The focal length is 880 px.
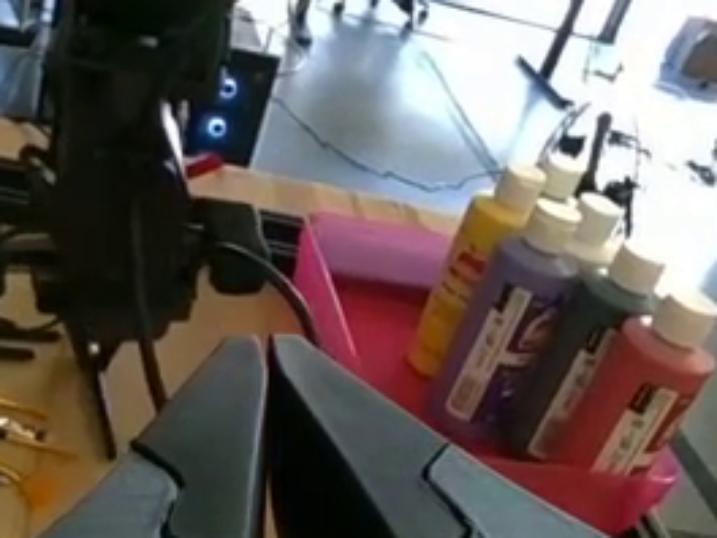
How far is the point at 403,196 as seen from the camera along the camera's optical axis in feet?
9.737

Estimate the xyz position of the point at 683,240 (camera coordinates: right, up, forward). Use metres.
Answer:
(1.166, 0.111, 3.503)

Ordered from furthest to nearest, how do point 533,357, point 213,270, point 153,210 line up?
point 533,357 > point 213,270 > point 153,210

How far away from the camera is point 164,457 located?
7.2 centimetres

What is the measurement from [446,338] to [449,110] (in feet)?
11.120

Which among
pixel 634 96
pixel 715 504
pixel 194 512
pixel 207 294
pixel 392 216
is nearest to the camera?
pixel 194 512

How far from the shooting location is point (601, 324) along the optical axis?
0.540 metres

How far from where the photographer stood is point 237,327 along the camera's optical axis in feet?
2.083

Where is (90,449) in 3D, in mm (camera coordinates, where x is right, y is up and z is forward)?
(-151, -102, 484)

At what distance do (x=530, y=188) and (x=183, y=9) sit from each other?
10.85 inches

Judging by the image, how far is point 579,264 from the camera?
555 millimetres

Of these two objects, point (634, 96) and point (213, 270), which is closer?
point (213, 270)

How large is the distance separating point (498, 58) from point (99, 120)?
468.1 cm

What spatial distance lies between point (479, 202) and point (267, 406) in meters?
0.521

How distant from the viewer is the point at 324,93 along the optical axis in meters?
3.646

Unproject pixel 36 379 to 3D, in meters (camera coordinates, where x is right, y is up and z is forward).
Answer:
(-0.195, -0.067, 0.514)

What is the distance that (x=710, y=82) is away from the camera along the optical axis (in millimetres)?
4710

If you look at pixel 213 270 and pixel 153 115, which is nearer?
pixel 153 115

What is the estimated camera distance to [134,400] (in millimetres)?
529

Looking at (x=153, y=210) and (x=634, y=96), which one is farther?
(x=634, y=96)

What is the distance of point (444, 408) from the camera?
60.1cm

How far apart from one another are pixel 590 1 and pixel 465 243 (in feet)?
14.539

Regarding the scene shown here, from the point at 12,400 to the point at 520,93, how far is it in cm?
416.8
